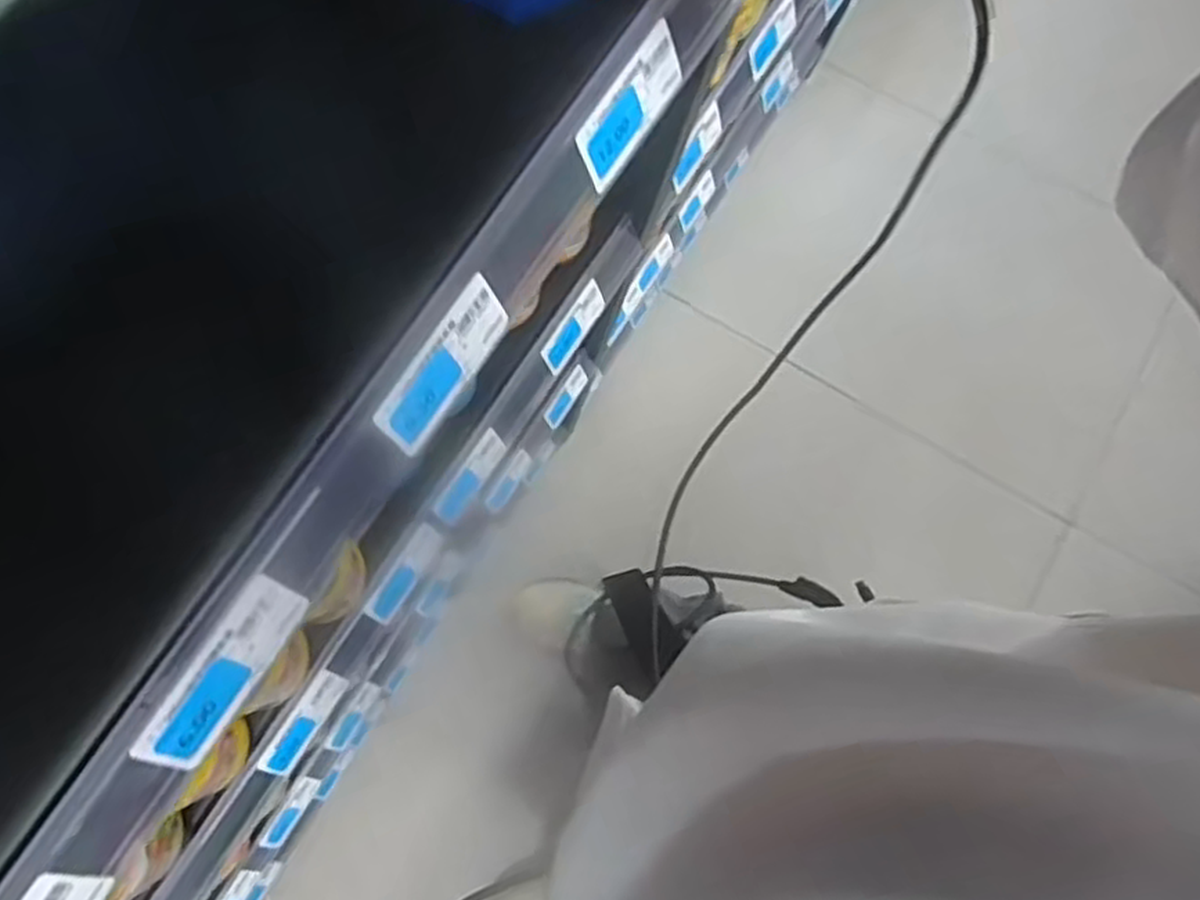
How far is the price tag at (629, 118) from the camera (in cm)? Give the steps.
Edge pixels: (663, 19), (601, 196)
True size ≈ 9.2 cm
Apparent size = √((663 - 601)² + (196 - 19)²) = 188 px
Focal length ≈ 830 px
Distance from the camera = focal length · true size / apparent size = 830 · 9.2 / 188 = 40.6 cm
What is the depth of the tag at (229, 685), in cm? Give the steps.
Edge pixels: (286, 586), (158, 765)
True size ≈ 8.8 cm
Apparent size = √((286 - 158)² + (765 - 586)²) = 220 px
Distance from the camera = focal length · true size / apparent size = 830 · 8.8 / 220 = 33.2 cm
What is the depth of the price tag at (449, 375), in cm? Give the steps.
Edge pixels: (497, 296), (392, 442)
True size ≈ 7.9 cm
Apparent size = √((497 - 392)² + (442 - 296)²) = 180 px
Distance from the camera = focal length · true size / apparent size = 830 · 7.9 / 180 = 36.4 cm
